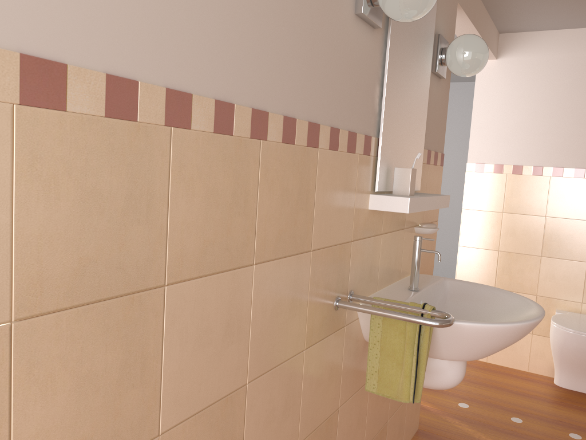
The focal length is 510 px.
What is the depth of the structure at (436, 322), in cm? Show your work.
Opposite edges: (336, 298), (454, 320)
Actual size ≈ 34.6 cm
Size in pixels = √((454 - 336)² + (320 - 298)²) = 120 px
Distance from the camera = focal length × actual size / size in pixels = 510 × 34.6 / 120 = 147.1 cm
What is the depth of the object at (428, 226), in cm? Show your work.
Opposite edges: (418, 226), (438, 227)
Actual size ≈ 8.3 cm
Size in pixels = √((438 - 418)² + (227 - 226)²) = 20 px
Distance from the camera = focal length × actual size / size in pixels = 510 × 8.3 / 20 = 211.7 cm
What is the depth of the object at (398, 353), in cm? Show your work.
Opposite edges: (403, 321), (389, 399)
Actual size ≈ 23.7 cm
Size in pixels = √((403 - 389)² + (399 - 321)²) = 79 px
Distance from the camera = focal length × actual size / size in pixels = 510 × 23.7 / 79 = 153.0 cm
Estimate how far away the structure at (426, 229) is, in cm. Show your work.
Opposite edges: (414, 230), (438, 227)
Actual size ≈ 10.1 cm
Size in pixels = √((438 - 414)² + (230 - 227)²) = 24 px
Distance from the camera = focal length × actual size / size in pixels = 510 × 10.1 / 24 = 214.6 cm
